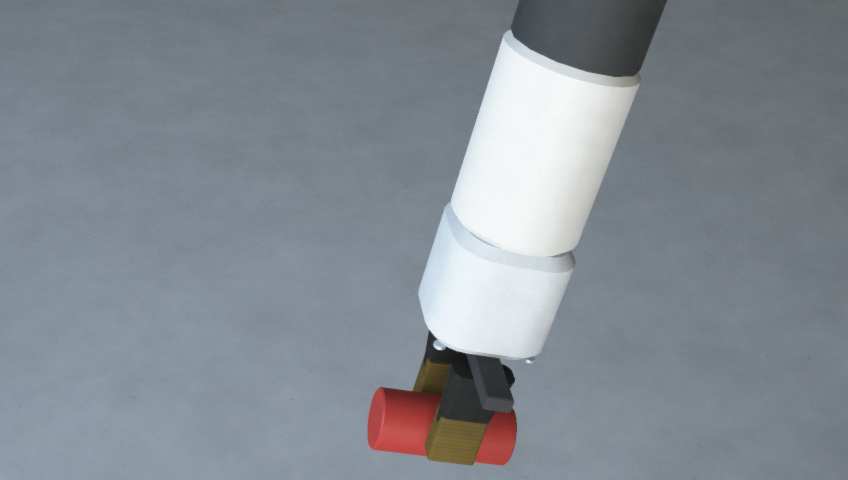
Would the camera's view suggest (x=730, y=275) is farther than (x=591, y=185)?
Yes

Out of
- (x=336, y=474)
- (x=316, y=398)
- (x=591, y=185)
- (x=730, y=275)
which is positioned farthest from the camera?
(x=730, y=275)

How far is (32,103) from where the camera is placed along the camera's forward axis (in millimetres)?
1188

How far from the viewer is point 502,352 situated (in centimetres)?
41.5

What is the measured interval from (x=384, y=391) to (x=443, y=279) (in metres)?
0.067

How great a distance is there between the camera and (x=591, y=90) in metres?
0.365

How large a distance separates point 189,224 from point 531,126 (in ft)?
2.211

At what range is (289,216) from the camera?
101.7cm

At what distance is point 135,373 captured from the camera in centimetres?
82.2

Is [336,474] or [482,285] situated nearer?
[482,285]

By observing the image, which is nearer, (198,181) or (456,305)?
(456,305)

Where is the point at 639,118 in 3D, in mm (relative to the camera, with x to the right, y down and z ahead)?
(241, -136, 1218)

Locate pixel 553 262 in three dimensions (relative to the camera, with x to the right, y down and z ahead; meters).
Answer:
(0.048, 0.008, 0.402)

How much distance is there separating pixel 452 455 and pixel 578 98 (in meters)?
0.158

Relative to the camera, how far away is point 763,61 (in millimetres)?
1366

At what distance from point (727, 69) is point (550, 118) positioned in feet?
3.410

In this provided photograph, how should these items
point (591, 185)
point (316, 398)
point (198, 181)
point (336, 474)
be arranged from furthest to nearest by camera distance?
point (198, 181), point (316, 398), point (336, 474), point (591, 185)

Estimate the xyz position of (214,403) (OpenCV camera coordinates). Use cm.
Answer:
(-15.3, 12.0, 79.8)

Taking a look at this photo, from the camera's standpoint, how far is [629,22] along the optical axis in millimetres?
358

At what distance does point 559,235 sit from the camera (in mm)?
394

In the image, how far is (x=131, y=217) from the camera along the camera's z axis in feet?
3.294

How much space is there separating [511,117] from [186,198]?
27.84 inches

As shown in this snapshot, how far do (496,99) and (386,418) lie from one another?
0.142 metres
